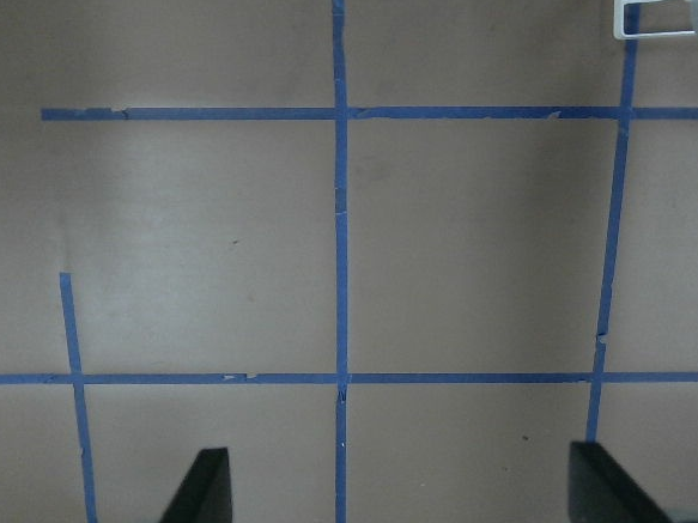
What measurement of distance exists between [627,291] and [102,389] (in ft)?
1.62

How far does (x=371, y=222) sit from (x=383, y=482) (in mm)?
258

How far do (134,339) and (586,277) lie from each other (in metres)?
0.41

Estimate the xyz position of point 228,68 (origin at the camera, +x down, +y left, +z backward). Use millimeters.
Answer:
(-159, 100, -459)

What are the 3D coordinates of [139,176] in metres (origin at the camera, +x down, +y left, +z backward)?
(-0.073, 0.180, -0.479)

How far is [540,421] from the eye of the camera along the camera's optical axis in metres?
0.53

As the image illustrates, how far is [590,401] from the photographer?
0.53 meters

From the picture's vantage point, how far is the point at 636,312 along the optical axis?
50.6 cm

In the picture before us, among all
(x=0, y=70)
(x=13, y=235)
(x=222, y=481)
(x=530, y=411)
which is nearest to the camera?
(x=222, y=481)

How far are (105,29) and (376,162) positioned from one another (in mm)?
245

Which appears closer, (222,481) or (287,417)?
(222,481)

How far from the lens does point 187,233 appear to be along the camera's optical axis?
19.30 inches

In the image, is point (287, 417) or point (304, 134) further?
point (287, 417)

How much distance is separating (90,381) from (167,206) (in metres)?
0.18

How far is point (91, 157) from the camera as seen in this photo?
47.5 cm

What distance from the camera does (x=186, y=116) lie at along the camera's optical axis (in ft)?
1.53

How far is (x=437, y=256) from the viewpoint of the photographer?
0.49 meters

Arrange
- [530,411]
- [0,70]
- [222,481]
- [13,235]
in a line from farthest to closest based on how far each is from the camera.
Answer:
[530,411], [13,235], [0,70], [222,481]

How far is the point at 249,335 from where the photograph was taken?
51.2 centimetres

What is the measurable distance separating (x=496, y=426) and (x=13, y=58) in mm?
534

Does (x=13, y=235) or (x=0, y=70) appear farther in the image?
(x=13, y=235)

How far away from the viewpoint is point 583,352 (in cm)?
51.5

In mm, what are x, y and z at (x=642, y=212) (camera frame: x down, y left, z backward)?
(-43, -257, -485)
